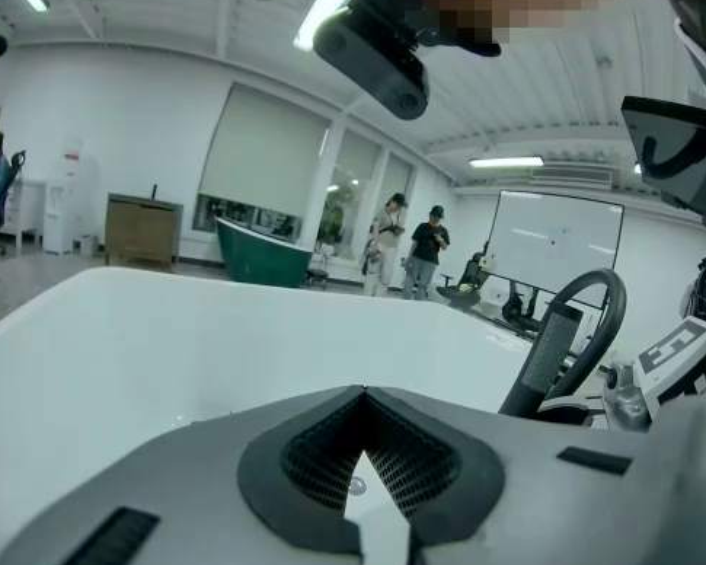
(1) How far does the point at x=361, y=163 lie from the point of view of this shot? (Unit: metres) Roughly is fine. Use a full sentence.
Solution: The camera sees the point at x=361, y=163 at a depth of 3.40 m.
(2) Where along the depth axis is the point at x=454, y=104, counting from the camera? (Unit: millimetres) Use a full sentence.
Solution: Relative to the camera, the point at x=454, y=104 sits at a depth of 2068 mm.
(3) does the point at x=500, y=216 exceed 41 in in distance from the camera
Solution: yes
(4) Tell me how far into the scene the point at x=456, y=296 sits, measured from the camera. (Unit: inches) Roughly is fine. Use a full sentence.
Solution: The camera is separated from the point at x=456, y=296 by 113 in.
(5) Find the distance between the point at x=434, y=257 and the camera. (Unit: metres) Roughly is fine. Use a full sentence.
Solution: The point at x=434, y=257 lies at roughly 2.72 m from the camera.
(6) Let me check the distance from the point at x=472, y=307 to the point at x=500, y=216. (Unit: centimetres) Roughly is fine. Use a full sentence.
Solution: The real-world distance between the point at x=472, y=307 and the point at x=500, y=216 is approximately 166 cm.
